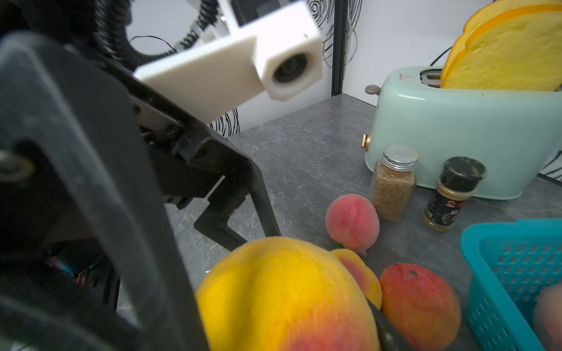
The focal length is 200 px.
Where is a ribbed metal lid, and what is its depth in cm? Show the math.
Position in the image: (399, 156)
Edge pixels: (396, 171), (403, 145)
Size in the image = sqrt((403 - 396)^2 + (171 - 145)^2) = 27 px
Actual size ≈ 3.7 cm
Depth = focal length * actual size / size in the image = 200 * 3.7 / 27 = 27.4 cm
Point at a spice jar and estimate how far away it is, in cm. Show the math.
Position in the image: (392, 185)
Edge pixels: (384, 220), (401, 145)
Size in the image = sqrt((401 - 384)^2 + (220 - 145)^2) = 77 px
Actual size ≈ 11.5 cm
Depth = focal length * actual size / size in the image = 200 * 11.5 / 77 = 29.9 cm
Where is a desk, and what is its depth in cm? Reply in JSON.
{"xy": [304, 151], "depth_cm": 49.5}
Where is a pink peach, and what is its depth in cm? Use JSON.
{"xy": [353, 223], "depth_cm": 25.8}
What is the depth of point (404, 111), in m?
0.30
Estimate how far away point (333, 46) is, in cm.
67.6
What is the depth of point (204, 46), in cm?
8.8
